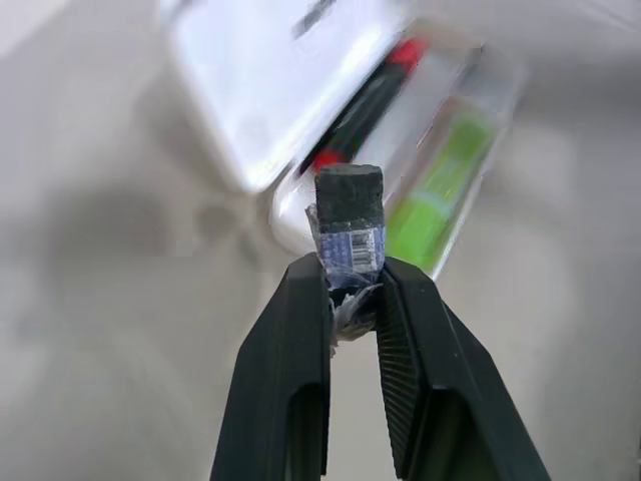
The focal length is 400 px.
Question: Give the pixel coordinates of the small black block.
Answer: column 350, row 201

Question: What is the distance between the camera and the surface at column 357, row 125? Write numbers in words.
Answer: Twenty-one centimetres

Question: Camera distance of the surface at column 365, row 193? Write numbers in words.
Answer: Nine centimetres

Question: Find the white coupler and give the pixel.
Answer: White coupler not found

